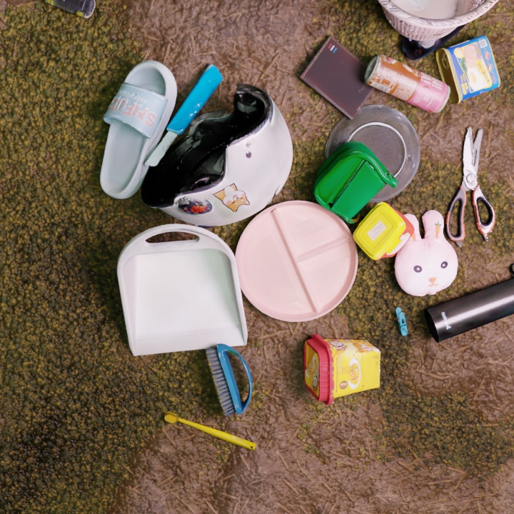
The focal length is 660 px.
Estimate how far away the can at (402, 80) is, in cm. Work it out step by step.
Edges: (367, 65), (448, 101)
Real size across the view ≈ 15.7 cm
Size in the image = √((448 − 367)² + (101 − 65)²) = 89 px
Distance = focal length × real size ÷ size in the image = 660 × 15.7 ÷ 89 = 116.4 cm
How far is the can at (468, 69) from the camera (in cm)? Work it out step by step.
Edges: (459, 43), (475, 96)
Real size across the view ≈ 10.0 cm
Size in the image = √((475 − 459)² + (96 − 43)²) = 55 px
Distance = focal length × real size ÷ size in the image = 660 × 10.0 ÷ 55 = 120.0 cm
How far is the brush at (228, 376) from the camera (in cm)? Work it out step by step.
Edges: (221, 344), (242, 413)
Real size across the view ≈ 13.6 cm
Size in the image = √((242 − 221)² + (413 − 344)²) = 72 px
Distance = focal length × real size ÷ size in the image = 660 × 13.6 ÷ 72 = 124.7 cm
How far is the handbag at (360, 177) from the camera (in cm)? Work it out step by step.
Edges: (319, 204), (375, 155)
Real size across the view ≈ 13.4 cm
Size in the image = √((375 − 319)² + (204 − 155)²) = 74 px
Distance = focal length × real size ÷ size in the image = 660 × 13.4 ÷ 74 = 119.5 cm
